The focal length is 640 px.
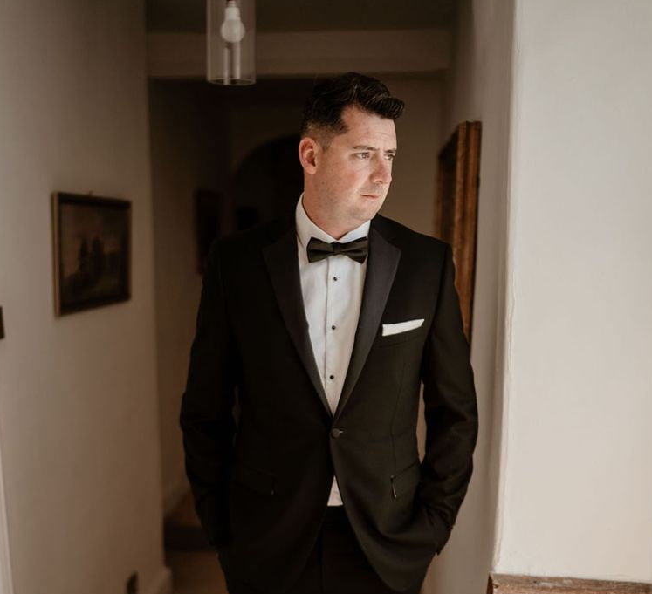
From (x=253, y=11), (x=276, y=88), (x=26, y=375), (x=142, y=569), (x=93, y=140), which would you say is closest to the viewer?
(x=253, y=11)

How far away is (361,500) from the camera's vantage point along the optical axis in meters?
1.50

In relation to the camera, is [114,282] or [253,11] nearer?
[253,11]

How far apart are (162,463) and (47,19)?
3.01 m

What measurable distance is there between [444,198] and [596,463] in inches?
63.9

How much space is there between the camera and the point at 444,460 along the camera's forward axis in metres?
1.55

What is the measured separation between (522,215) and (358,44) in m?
2.13

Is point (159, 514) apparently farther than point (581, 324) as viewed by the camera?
Yes

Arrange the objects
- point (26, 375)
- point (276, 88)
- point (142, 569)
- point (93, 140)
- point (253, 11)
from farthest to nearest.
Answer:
point (276, 88) → point (142, 569) → point (93, 140) → point (26, 375) → point (253, 11)

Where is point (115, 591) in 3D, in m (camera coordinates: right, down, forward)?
(-0.91, 1.27, 2.75)

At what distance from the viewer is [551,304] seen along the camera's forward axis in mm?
1430

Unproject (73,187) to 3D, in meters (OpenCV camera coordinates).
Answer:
(-0.93, -0.40, 2.35)

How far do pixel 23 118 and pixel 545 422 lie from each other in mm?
1776

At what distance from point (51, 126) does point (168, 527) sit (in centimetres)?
284

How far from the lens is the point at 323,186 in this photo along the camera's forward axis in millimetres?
1404

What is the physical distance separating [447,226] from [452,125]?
546mm

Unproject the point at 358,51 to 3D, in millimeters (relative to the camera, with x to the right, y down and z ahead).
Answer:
(163, -1237, 3231)

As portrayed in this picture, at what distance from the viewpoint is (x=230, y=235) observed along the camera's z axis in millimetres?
1580

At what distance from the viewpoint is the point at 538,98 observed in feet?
4.54

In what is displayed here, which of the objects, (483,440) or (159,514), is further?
(159,514)

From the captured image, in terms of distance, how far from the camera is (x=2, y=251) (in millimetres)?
1914

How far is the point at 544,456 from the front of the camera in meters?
1.49

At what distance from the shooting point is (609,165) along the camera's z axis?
1.38 meters
